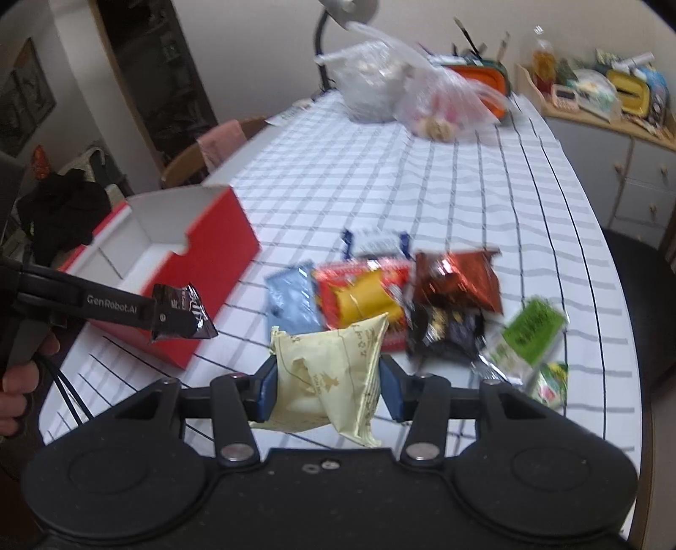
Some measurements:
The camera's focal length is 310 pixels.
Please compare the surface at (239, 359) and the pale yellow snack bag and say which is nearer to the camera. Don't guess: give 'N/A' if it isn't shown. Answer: the pale yellow snack bag
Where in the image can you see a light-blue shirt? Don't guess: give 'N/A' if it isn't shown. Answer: N/A
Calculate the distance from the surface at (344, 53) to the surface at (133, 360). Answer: roughly 0.799 m
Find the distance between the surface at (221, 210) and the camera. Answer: roughly 0.354 m
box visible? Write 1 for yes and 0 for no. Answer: 1
